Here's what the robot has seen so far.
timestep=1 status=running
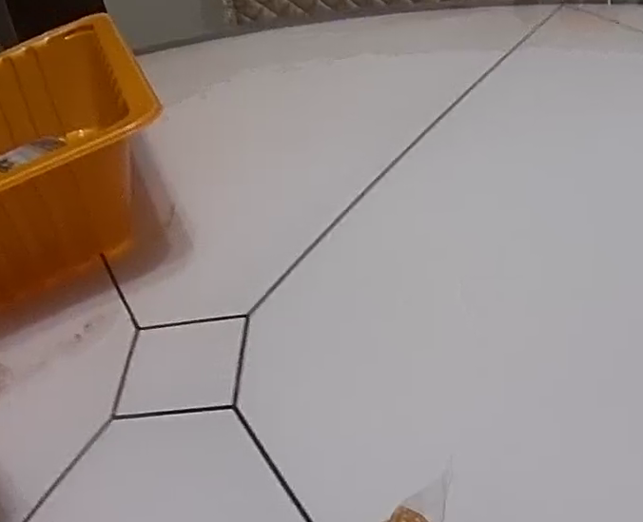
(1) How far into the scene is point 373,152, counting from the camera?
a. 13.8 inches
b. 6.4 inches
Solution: a. 13.8 inches
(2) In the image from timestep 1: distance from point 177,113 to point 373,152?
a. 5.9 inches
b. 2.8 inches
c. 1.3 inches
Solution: a. 5.9 inches
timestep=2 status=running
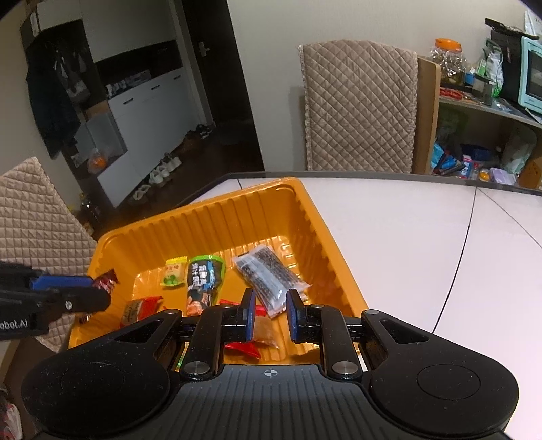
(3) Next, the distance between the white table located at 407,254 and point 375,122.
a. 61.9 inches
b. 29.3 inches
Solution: b. 29.3 inches
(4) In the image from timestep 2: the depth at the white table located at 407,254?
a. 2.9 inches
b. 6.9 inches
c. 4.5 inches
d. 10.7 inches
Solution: d. 10.7 inches
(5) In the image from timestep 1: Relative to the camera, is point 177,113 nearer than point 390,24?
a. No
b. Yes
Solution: b. Yes
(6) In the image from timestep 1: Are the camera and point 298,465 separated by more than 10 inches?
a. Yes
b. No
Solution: b. No
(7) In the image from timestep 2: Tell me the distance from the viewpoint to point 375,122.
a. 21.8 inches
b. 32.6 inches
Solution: b. 32.6 inches
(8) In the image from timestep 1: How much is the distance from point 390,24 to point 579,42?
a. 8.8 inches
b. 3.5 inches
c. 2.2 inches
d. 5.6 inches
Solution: d. 5.6 inches
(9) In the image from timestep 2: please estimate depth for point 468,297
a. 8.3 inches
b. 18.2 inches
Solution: a. 8.3 inches
